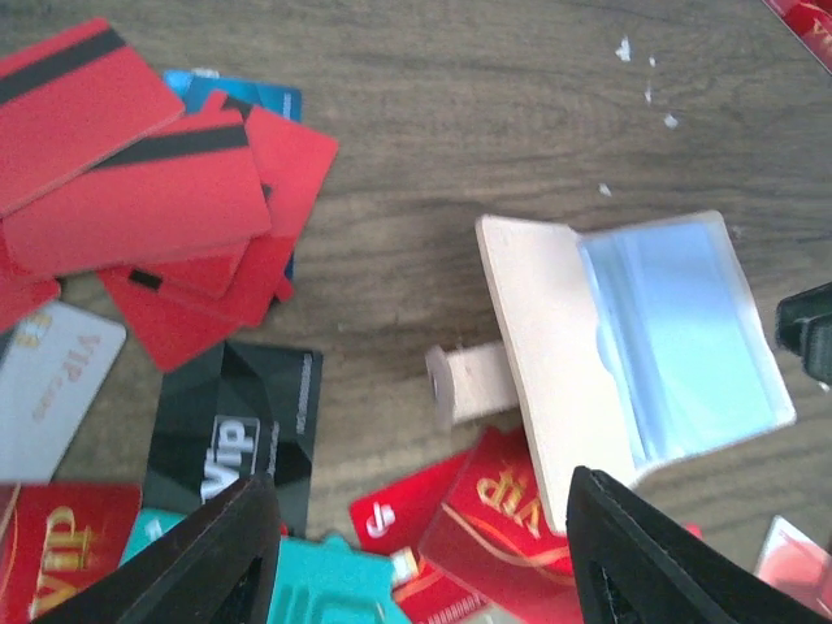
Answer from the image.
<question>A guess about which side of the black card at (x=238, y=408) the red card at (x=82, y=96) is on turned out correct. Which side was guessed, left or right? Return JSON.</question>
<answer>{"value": "left"}</answer>
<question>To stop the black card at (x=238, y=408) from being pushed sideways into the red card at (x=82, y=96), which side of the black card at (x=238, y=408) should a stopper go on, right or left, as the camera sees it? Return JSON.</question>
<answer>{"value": "left"}</answer>
